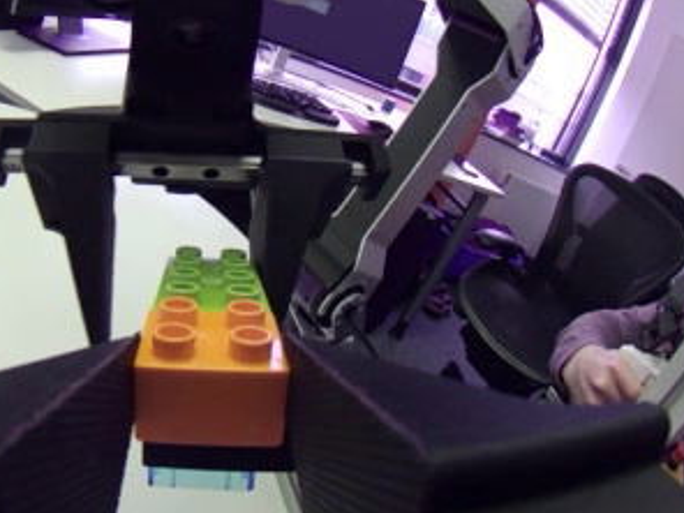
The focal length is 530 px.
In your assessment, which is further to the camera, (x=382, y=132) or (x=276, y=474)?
(x=382, y=132)

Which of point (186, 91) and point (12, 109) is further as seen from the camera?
point (12, 109)

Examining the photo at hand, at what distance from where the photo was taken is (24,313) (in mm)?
434

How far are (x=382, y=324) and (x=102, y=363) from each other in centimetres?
209.1

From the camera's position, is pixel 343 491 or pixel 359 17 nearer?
pixel 343 491

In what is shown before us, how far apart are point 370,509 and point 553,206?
3684mm

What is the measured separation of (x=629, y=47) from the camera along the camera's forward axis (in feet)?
10.618

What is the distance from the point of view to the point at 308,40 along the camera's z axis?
1755 mm

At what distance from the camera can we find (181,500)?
0.370 metres

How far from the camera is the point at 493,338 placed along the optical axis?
136.6 centimetres

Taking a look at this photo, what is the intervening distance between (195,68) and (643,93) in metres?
3.888

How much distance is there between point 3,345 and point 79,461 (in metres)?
0.422

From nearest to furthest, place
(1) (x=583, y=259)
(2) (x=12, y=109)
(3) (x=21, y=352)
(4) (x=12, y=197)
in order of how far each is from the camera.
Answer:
(3) (x=21, y=352) < (4) (x=12, y=197) < (2) (x=12, y=109) < (1) (x=583, y=259)

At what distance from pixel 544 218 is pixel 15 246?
11.289ft

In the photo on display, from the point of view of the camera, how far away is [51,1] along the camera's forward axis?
0.987 meters

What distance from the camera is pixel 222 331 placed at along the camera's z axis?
11.9 cm

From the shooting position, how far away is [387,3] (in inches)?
70.86

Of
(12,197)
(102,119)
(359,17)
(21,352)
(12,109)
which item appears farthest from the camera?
(359,17)

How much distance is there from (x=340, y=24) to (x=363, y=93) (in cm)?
58.0

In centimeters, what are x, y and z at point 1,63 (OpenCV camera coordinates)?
(-72.1, -41.8, 90.3)

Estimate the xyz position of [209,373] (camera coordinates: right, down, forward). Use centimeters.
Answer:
(-2.6, 2.4, 10.1)

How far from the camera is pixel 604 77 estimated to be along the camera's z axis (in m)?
3.348

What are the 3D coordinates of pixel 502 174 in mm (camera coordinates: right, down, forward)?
(1047, -492, 3239)
